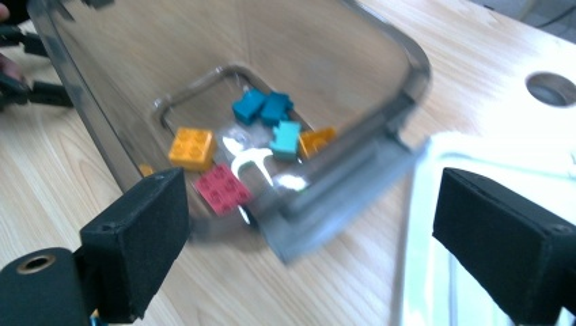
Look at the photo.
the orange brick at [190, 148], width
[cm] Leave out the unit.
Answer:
3.6
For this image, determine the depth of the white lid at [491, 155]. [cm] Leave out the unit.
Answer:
26.0
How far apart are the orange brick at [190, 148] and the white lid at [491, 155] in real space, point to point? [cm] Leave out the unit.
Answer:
26.4
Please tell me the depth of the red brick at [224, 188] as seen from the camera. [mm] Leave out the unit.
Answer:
246
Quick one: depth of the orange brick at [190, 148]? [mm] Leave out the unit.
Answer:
256
